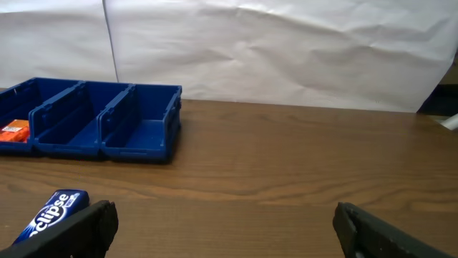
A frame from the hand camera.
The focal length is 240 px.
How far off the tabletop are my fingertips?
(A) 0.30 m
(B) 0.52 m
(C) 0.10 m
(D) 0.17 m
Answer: D
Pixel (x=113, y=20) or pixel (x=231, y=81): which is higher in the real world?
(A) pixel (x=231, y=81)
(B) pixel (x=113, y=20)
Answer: B
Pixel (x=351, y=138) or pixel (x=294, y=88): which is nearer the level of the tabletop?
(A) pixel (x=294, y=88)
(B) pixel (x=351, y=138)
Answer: B
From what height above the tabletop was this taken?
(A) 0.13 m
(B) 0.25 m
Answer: B
